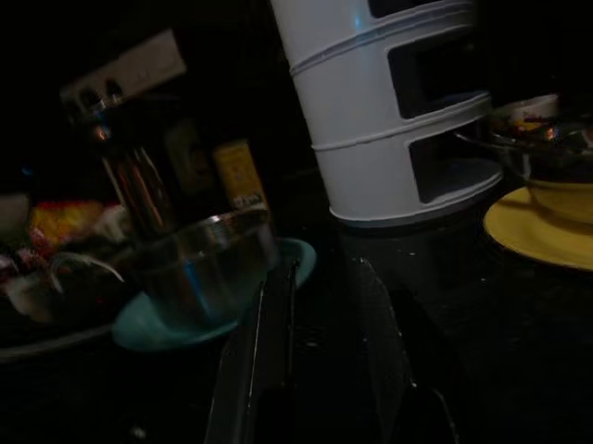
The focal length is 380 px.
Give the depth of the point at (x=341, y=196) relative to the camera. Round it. 48cm
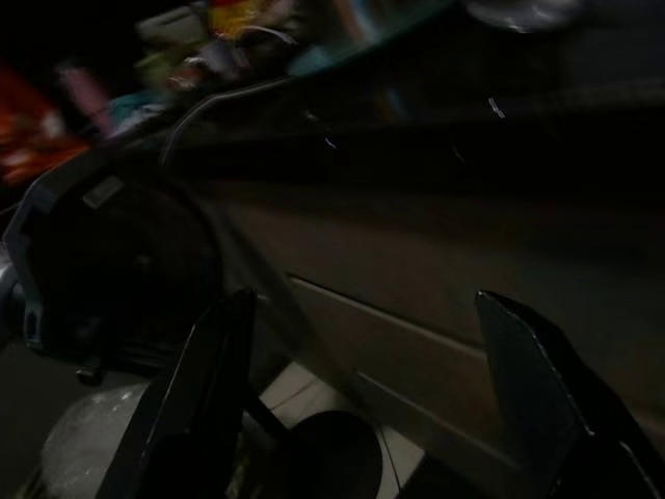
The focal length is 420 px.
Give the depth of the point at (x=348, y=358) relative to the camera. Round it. 69cm
